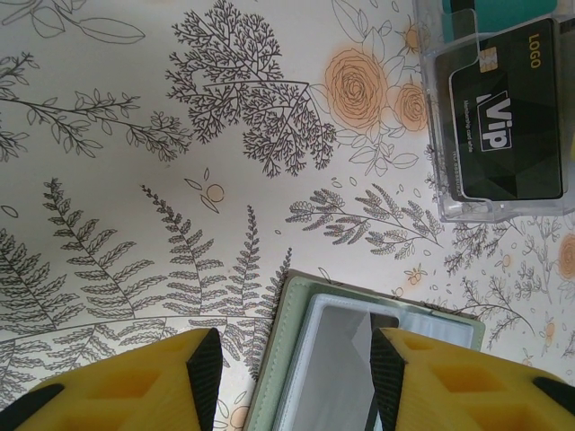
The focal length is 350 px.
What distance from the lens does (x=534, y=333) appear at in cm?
27.6

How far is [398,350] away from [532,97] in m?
0.155

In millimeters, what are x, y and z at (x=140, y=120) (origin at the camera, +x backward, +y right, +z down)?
(-129, -56, -35)

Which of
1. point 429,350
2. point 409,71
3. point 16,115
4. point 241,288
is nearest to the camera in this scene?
point 429,350

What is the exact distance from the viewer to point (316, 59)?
16.5 centimetres

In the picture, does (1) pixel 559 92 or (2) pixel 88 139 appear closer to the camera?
(2) pixel 88 139

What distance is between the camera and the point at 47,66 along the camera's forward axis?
114 mm

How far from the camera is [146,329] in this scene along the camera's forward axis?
0.438ft

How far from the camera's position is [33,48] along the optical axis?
0.368 feet

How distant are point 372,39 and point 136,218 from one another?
0.145 metres

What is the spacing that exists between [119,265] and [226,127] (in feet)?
0.224

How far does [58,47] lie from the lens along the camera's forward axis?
115 millimetres

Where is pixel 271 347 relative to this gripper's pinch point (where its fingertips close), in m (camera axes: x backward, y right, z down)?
(-0.064, -0.010, 0.025)

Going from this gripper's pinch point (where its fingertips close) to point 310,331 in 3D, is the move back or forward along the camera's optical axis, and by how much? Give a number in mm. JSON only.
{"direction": "forward", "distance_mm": 66}

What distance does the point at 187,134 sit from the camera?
5.41 inches

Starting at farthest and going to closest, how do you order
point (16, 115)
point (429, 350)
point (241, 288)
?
point (241, 288) → point (16, 115) → point (429, 350)

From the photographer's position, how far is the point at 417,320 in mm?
196

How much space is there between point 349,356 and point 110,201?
0.426 ft

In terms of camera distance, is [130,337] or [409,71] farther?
[409,71]

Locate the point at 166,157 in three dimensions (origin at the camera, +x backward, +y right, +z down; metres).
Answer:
(-0.134, -0.048, -0.022)

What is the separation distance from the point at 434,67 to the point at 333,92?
0.249 feet

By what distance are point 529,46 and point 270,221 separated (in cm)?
14.6

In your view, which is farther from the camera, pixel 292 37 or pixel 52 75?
pixel 292 37

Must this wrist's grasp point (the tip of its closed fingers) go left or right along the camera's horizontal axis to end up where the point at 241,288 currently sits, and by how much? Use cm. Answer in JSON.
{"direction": "left", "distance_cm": 2.3}

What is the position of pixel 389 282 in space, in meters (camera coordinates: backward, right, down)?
(-0.195, 0.055, 0.037)

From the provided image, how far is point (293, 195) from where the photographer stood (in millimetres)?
162

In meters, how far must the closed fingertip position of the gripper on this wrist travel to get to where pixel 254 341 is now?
0.069
